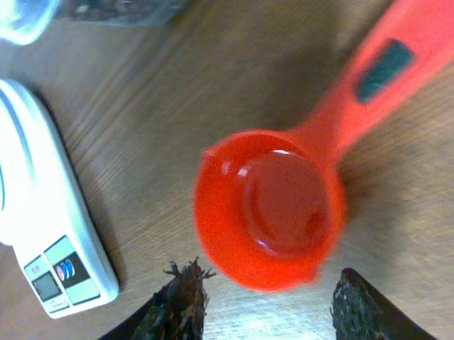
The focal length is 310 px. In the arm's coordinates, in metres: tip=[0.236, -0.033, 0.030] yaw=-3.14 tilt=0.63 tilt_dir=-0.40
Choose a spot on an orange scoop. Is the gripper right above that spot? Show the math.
Orange scoop: pixel (270, 198)
Spot straight below the gripper: (321, 242)
Error right in the image ≈ -0.025 m
Error up in the image ≈ 0.014 m
Image right, in the arm's axes = (cos(yaw), sin(yaw)) = (cos(-3.14), sin(-3.14)) = (-1.000, -0.002)
Image up, in the arm's axes = (-sin(yaw), cos(yaw)) = (0.002, -1.000)
Move = error right * image right + error up * image up = -0.025 * (-1.000, -0.002) + 0.014 * (0.002, -1.000) = (0.025, -0.014) m
Target = tip + move = (0.236, -0.033) + (0.025, -0.014) = (0.261, -0.047) m
Distance to move = sqrt(0.025^2 + (-0.014)^2) = 0.029 m
Lined up (within 0.02 m)? 0.029 >= 0.02, so no
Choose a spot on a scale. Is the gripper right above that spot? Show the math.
Scale: pixel (28, 203)
Spot straight below the gripper: (321, 242)
Error right in the image ≈ -0.246 m
Error up in the image ≈ -0.023 m (as if seen from straight overhead; perspective puts the point's pixel above the landing spot)
Image right, in the arm's axes = (cos(yaw), sin(yaw)) = (cos(-3.14), sin(-3.14)) = (-1.000, -0.002)
Image up, in the arm's axes = (-sin(yaw), cos(yaw)) = (0.002, -1.000)
Move = error right * image right + error up * image up = -0.246 * (-1.000, -0.002) + (-0.023) * (0.002, -1.000) = (0.246, 0.023) m
Target = tip + move = (0.236, -0.033) + (0.246, 0.023) = (0.482, -0.010) m
Distance to move = sqrt(0.246^2 + 0.023^2) = 0.247 m
Lined up (within 0.02 m)? 0.247 >= 0.02, so no
